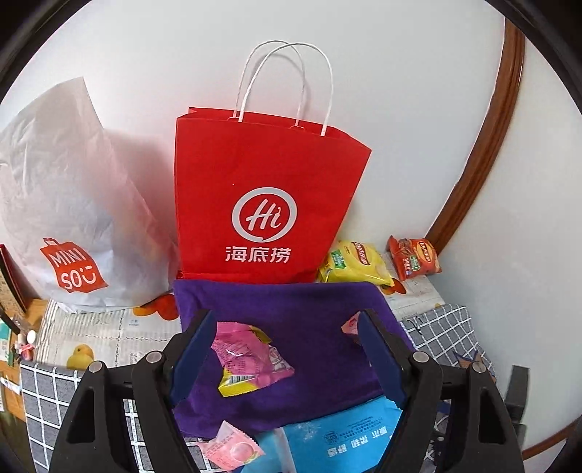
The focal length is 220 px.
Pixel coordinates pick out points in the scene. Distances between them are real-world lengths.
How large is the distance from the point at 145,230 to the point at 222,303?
0.155m

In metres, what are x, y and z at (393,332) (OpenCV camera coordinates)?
(0.183, 0.137, 0.336)

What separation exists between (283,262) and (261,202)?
110mm

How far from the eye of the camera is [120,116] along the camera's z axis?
7.92 inches

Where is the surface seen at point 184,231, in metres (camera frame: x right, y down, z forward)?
(-0.131, -0.027, 0.266)

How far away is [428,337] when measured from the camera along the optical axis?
37.0 cm

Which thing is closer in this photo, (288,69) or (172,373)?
(172,373)

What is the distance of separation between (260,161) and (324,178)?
0.081m

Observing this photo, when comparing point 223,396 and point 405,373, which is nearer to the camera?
point 405,373

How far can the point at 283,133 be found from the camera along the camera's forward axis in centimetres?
21.3

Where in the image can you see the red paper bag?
[269, 189]

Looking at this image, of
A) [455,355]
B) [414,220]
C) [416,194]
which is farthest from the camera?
[414,220]

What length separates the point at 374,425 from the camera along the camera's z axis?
0.183m

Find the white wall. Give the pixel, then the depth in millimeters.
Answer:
(400, 109), 313 millimeters

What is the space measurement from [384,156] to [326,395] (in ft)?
1.407

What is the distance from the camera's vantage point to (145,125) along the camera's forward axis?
0.228 m

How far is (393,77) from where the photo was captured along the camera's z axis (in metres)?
0.263

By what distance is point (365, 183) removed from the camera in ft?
1.375

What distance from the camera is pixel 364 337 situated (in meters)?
0.099
